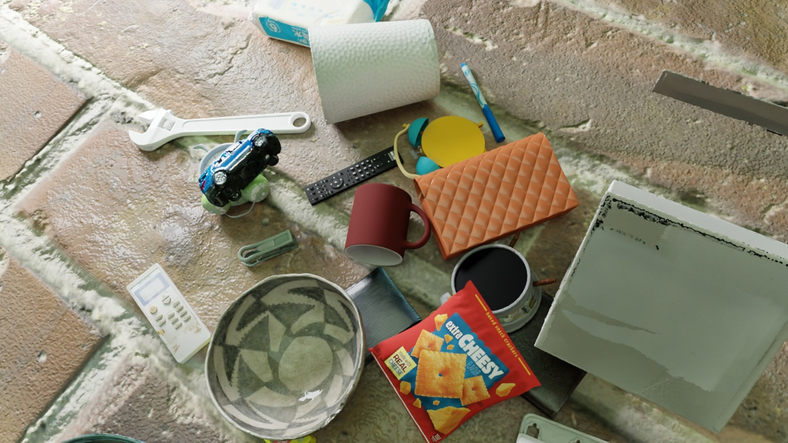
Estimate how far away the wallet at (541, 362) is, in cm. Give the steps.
Opposite edges: (542, 292), (552, 419)
Physical size ~ 14.5 cm
Apparent size = sqrt((552 - 542)**2 + (419 - 292)**2) = 127 px
Focal length ~ 560 px
Depth = focal length * physical size / apparent size = 560 * 14.5 / 127 = 63.9 cm
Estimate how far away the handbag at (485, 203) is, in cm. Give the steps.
Opposite edges: (429, 219), (561, 167)
Physical size ~ 17.7 cm
Apparent size = sqrt((561 - 429)**2 + (219 - 167)**2) = 142 px
Depth = focal length * physical size / apparent size = 560 * 17.7 / 142 = 69.8 cm
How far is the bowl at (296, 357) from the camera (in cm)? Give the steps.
Opposite edges: (286, 274), (285, 439)
Physical size ~ 18.4 cm
Apparent size = sqrt((286 - 285)**2 + (439 - 274)**2) = 165 px
Depth = focal length * physical size / apparent size = 560 * 18.4 / 165 = 62.4 cm
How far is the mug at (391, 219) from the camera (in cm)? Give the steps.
Opposite edges: (347, 228), (431, 228)
Physical size ~ 10.3 cm
Apparent size = 431 - 347 = 84 px
Depth = focal length * physical size / apparent size = 560 * 10.3 / 84 = 68.7 cm
